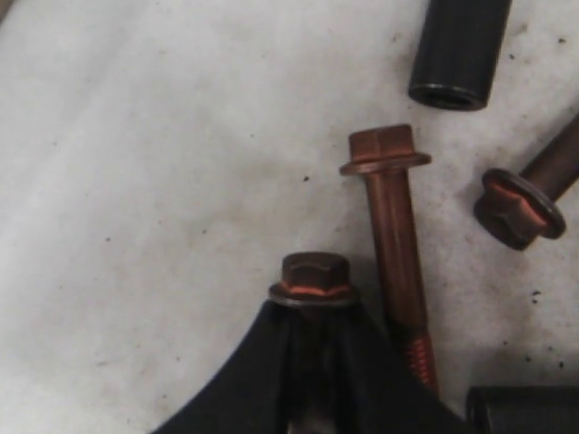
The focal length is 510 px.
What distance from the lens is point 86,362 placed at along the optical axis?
0.127m

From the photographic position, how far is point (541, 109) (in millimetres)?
118

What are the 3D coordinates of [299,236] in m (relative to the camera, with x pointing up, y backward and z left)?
(-0.005, -0.123, -0.002)

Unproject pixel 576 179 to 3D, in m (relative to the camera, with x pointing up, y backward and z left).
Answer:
(0.008, -0.110, -0.062)

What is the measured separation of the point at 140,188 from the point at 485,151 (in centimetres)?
8.3

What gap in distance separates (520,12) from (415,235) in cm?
5.8

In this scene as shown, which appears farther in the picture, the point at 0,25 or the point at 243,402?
the point at 0,25

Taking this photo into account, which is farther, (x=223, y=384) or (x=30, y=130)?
(x=30, y=130)

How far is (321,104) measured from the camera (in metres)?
0.121

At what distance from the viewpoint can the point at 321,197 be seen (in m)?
0.122

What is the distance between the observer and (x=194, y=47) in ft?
0.401

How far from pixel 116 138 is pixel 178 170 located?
17mm

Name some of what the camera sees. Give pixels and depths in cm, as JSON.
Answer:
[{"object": "bolt", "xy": [314, 275], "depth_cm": 10.7}]

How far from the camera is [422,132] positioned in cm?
12.0

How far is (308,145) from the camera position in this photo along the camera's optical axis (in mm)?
122

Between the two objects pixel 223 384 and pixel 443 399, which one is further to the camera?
pixel 443 399

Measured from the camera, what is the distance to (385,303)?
11.5 cm

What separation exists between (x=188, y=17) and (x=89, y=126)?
0.035m
